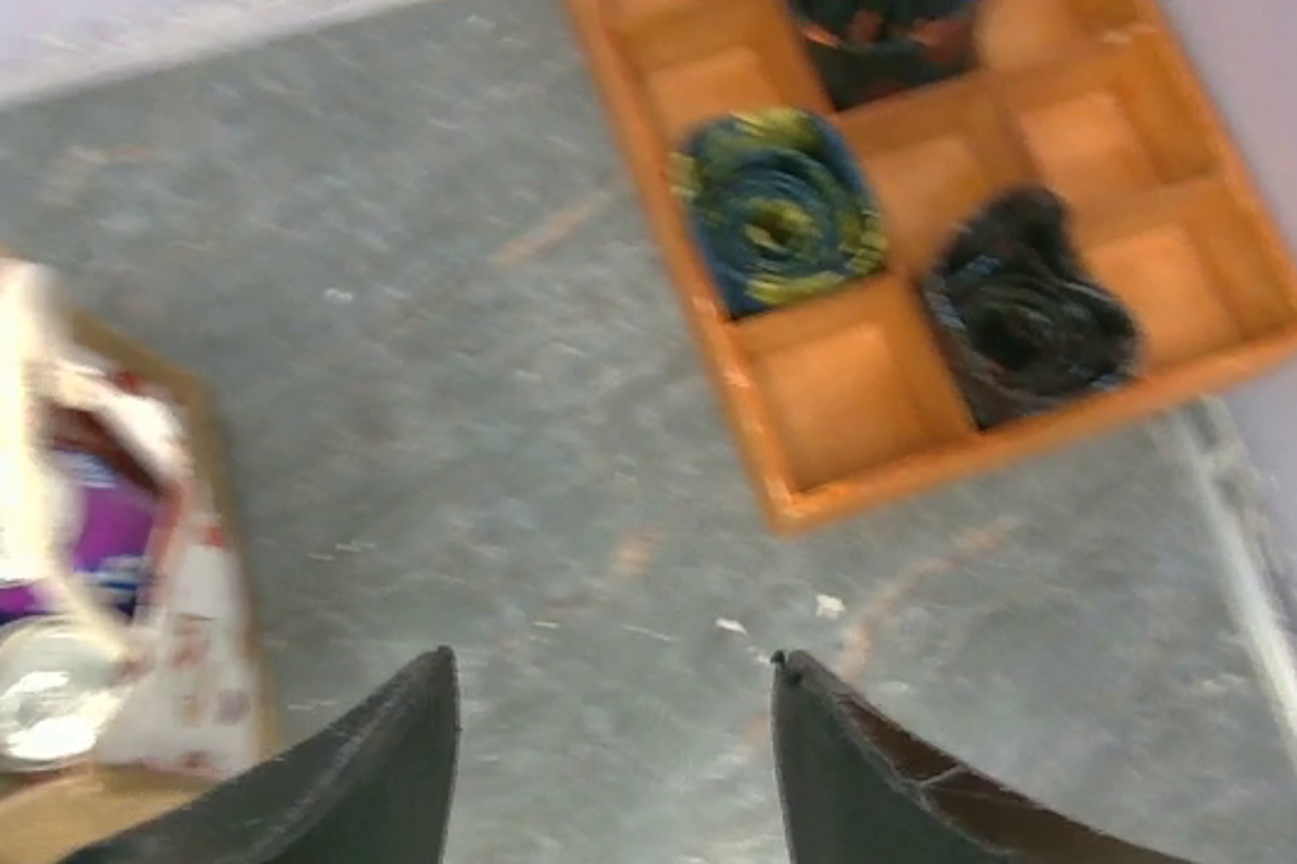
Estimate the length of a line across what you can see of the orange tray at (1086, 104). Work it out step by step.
Real span ≈ 26.9 cm
Edge pixels: (671, 270), (1191, 72)
Span in the image = √((1191 − 671)² + (270 − 72)²) = 556 px
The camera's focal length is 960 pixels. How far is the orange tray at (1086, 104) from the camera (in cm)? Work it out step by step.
Depth = focal length × real span ÷ span in the image = 960 × 26.9 ÷ 556 = 46.4 cm
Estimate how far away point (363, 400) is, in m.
0.474
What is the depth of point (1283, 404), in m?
0.469
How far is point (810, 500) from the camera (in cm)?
41.2
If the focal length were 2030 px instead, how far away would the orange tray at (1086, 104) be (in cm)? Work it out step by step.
Depth = focal length × real span ÷ span in the image = 2030 × 26.9 ÷ 556 = 98.2 cm
